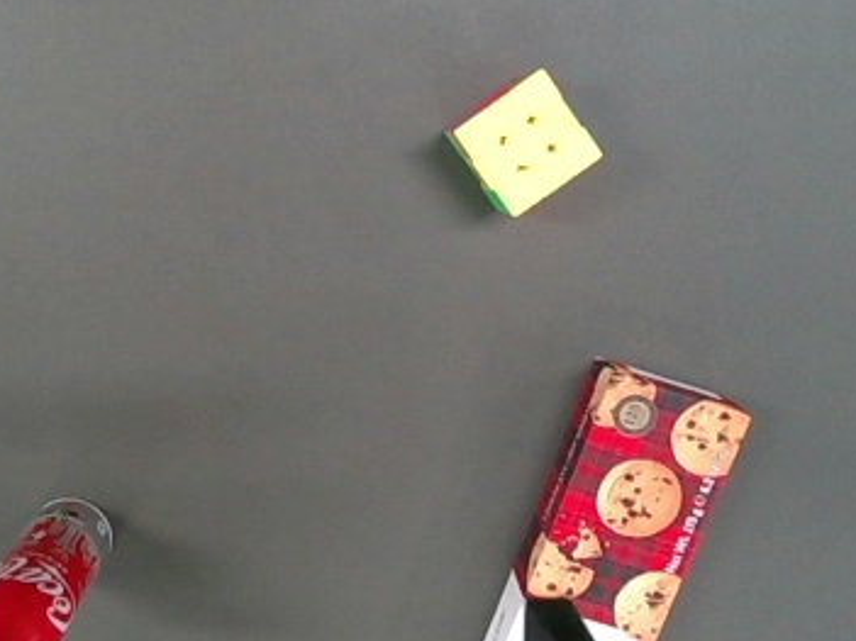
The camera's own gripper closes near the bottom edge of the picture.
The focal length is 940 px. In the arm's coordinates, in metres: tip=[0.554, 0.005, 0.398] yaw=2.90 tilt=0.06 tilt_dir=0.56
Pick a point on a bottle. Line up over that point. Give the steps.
Bottle: at (23, 610)
Where the gripper would land: (310, 266)
Offset right in the picture ≈ -0.148 m
Offset up in the picture ≈ -0.158 m
Picture right, in the arm's axes = (cos(yaw), sin(yaw)) = (cos(2.90), sin(2.90)) = (-0.971, 0.239)
Picture up, in the arm's axes = (-sin(yaw), cos(yaw)) = (-0.239, -0.971)
Move = offset right × picture right + offset up × picture up = -0.148 × (-0.971, 0.239) + (-0.158) × (-0.239, -0.971) = (0.181, 0.118) m
Goal = tip + move = (0.554, 0.005) + (0.181, 0.118) = (0.735, 0.123) m
Distance to move = √(0.181² + 0.118²) = 0.216 m
Lined up already (within 0.02 m)? 0.216 ≥ 0.02, so no
